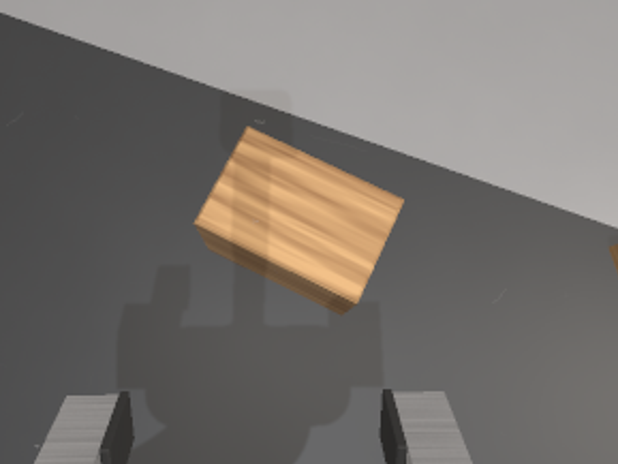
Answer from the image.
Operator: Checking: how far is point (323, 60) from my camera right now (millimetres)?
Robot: 365
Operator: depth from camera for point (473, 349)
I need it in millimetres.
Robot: 333
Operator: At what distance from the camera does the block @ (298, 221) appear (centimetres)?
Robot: 27.3
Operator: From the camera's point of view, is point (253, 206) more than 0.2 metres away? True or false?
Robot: True.
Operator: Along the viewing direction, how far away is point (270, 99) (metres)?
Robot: 0.358
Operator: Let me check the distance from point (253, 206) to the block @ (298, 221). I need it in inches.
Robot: 0.8
